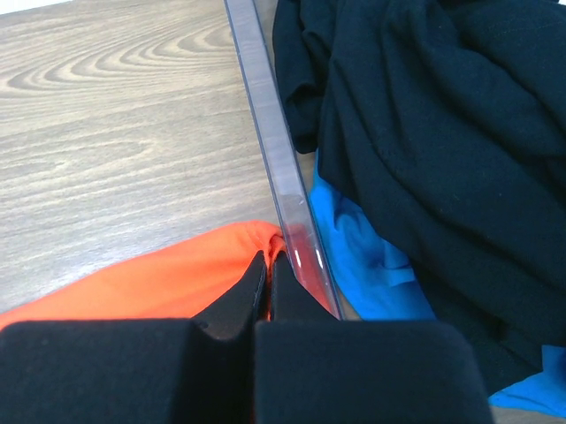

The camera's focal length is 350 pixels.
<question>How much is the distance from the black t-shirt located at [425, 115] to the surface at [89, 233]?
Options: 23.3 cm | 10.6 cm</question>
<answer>23.3 cm</answer>
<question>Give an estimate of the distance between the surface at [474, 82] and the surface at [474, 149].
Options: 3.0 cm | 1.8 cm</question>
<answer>3.0 cm</answer>
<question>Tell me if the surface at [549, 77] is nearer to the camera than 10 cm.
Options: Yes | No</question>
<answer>No</answer>
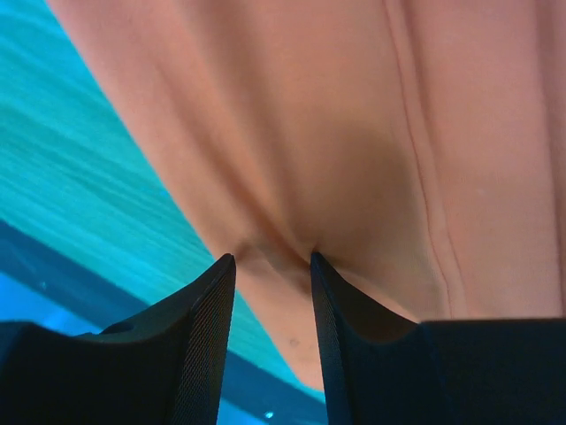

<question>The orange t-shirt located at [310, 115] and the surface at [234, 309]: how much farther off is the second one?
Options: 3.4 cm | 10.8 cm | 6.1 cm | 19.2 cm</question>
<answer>10.8 cm</answer>
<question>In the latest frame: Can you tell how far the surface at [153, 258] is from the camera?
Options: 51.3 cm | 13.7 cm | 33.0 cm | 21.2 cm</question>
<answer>21.2 cm</answer>
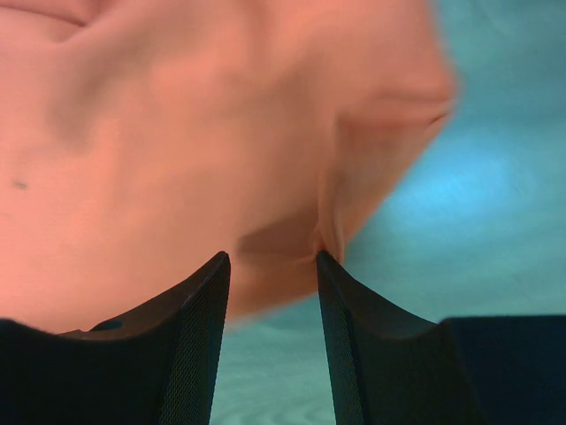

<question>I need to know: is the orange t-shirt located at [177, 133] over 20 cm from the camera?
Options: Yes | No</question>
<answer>No</answer>
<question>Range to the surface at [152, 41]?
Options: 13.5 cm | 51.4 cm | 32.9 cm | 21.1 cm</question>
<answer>13.5 cm</answer>
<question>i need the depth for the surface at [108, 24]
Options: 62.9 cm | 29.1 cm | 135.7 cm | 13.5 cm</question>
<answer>13.5 cm</answer>
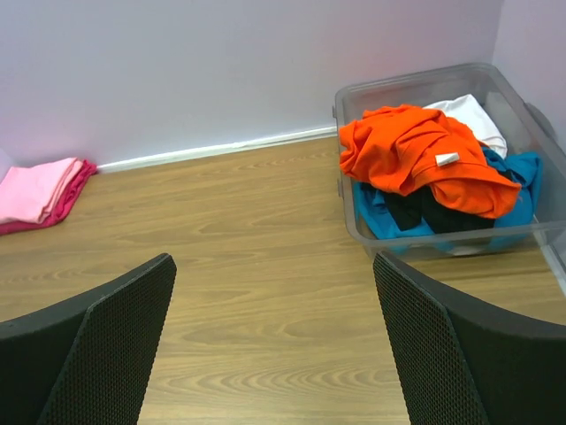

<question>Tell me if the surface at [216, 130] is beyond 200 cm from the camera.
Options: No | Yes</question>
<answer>No</answer>
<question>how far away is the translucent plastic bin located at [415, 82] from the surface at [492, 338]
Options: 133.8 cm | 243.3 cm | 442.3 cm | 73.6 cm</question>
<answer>73.6 cm</answer>
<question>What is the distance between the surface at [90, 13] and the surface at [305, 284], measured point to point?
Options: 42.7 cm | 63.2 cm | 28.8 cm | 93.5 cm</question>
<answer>63.2 cm</answer>
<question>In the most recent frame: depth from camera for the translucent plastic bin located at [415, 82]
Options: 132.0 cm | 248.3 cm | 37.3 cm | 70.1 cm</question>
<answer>70.1 cm</answer>
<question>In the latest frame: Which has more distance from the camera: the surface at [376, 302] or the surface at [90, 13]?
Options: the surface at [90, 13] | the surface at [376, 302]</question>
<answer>the surface at [90, 13]</answer>
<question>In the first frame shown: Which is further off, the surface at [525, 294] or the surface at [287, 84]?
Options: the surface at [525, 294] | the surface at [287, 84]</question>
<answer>the surface at [287, 84]</answer>
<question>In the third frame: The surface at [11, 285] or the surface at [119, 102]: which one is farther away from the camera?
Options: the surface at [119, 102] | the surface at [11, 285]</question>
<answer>the surface at [11, 285]</answer>
